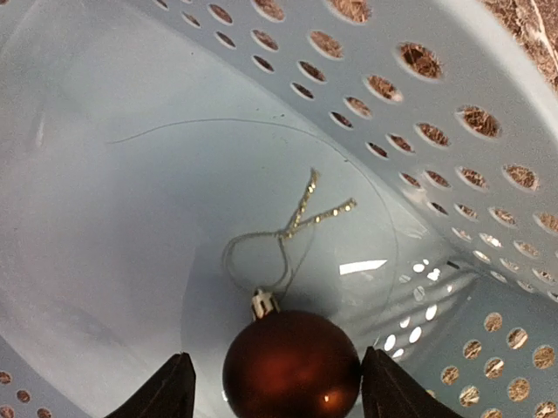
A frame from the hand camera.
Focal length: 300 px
1. which of pixel column 117, row 110 and the dark red bauble near column 292, row 366 does the camera see from farther away
Answer in JSON.
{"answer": "pixel column 117, row 110"}
2. The dark red bauble near column 292, row 366 and pixel column 117, row 110: distance in centimetres? Answer in JSON.
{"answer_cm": 11.2}
3. distance camera pixel column 315, row 168
Give it in centimetres. Answer in JSON.
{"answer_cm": 10.8}
4. For this image, determine the depth of pixel column 456, row 242. Give it in centimetres. Answer in JSON.
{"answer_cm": 10.3}
5. Tell me how far into the scene pixel column 71, row 380 sits, measured from the camera. Give it in centimetres. Answer in JSON.
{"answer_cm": 11.8}
